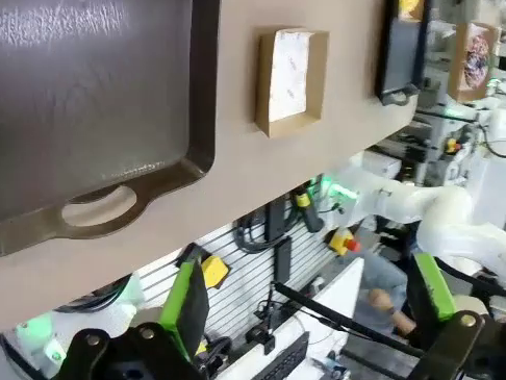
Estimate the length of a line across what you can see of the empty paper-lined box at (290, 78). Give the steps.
True size ≈ 15.2 cm
Endpoints: (286, 134), (294, 28)
Apparent size = √((294 − 286)² + (134 − 28)²) = 106 px
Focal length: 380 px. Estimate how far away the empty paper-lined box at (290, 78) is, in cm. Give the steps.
Distance = focal length × true size / apparent size = 380 × 15.2 / 106 = 54.5 cm
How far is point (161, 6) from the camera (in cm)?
33.4
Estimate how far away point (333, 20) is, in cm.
60.7
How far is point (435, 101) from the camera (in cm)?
241.9
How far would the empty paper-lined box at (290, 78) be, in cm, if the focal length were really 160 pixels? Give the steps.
Distance = focal length × true size / apparent size = 160 × 15.2 / 106 = 22.9 cm
